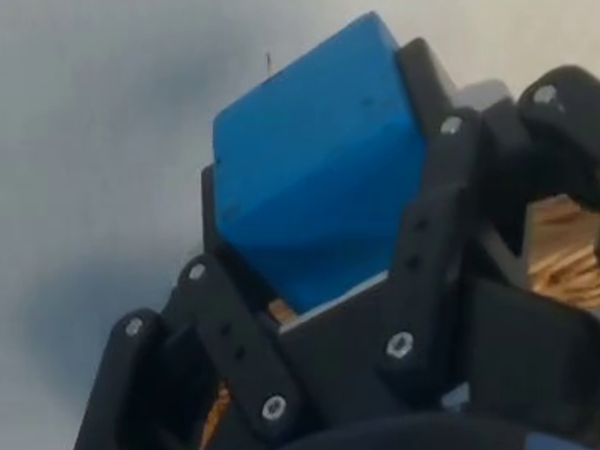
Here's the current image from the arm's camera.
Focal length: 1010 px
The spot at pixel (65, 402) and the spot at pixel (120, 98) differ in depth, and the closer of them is the spot at pixel (120, 98).
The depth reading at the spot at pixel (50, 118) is 14.4 in.
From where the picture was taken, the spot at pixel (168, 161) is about 15.0 in away.
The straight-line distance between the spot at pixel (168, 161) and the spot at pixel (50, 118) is 1.8 in.
